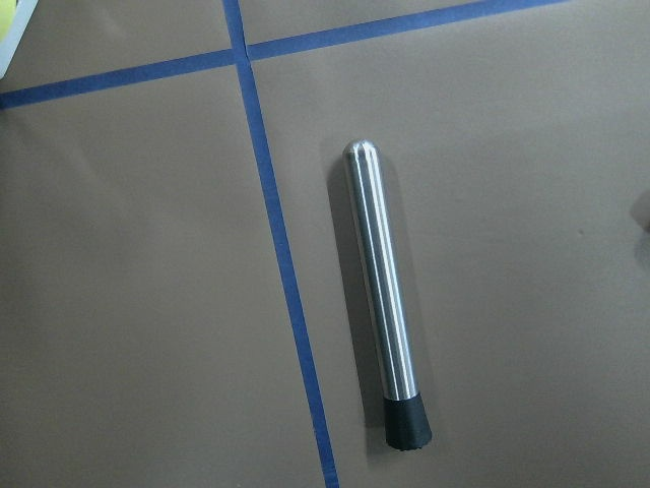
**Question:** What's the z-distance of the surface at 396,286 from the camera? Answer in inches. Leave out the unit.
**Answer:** 12.3

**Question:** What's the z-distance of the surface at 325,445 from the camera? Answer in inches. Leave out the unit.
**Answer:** 13.5

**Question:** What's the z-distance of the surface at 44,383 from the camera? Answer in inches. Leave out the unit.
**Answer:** 12.8

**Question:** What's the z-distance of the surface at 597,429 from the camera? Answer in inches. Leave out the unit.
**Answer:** 13.8

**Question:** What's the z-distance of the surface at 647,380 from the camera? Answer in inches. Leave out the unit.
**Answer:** 13.7

